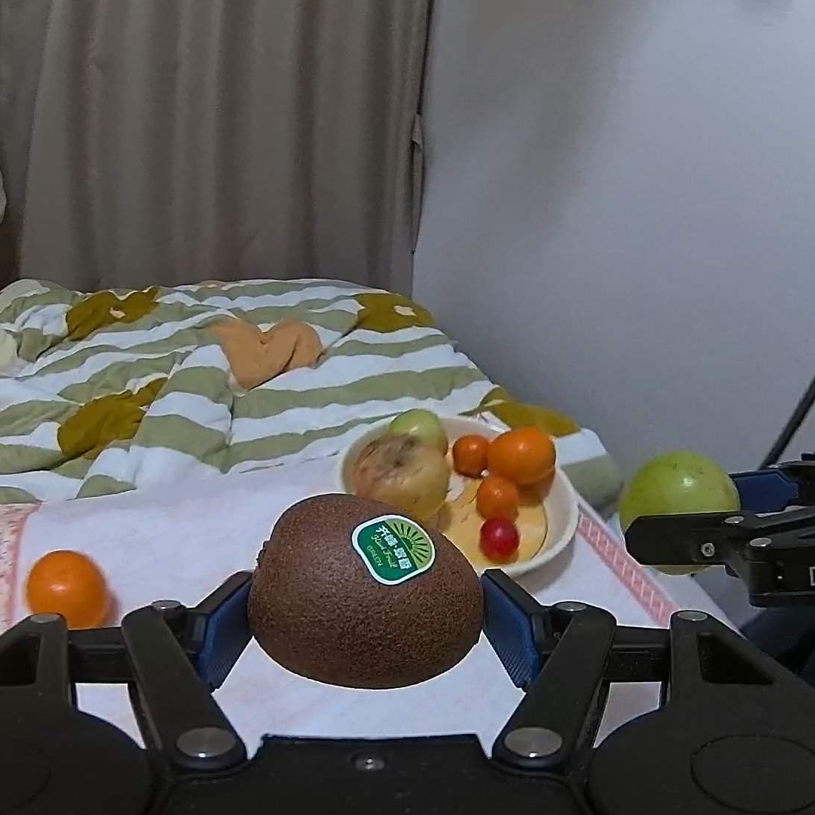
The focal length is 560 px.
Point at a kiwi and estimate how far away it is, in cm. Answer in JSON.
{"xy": [322, 614], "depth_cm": 12.3}
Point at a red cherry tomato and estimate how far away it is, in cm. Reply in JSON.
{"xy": [500, 534], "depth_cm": 40.7}
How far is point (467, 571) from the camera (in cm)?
13.6
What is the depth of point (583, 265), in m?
0.959
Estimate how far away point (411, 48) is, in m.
1.178
